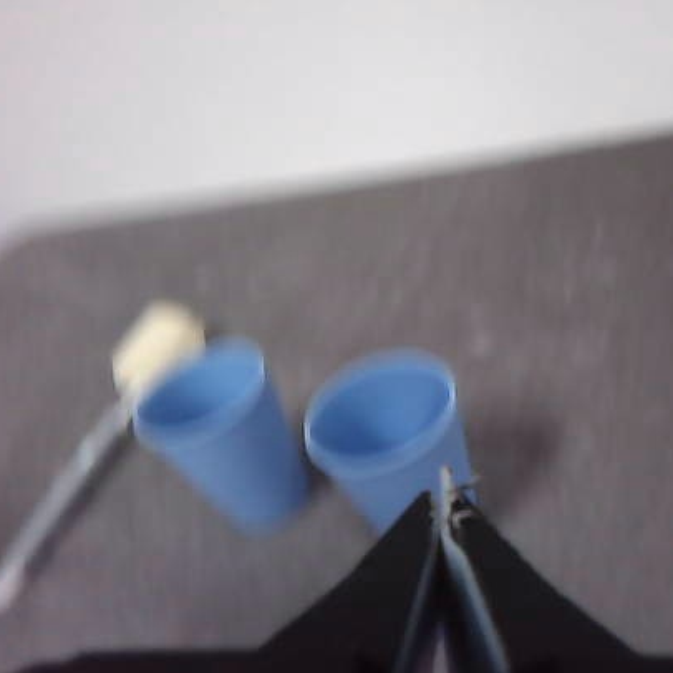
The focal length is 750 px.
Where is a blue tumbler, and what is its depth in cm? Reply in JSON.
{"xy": [208, 431], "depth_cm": 41.5}
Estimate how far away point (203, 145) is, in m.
0.881
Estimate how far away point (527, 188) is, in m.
0.731
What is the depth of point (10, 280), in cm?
90.9
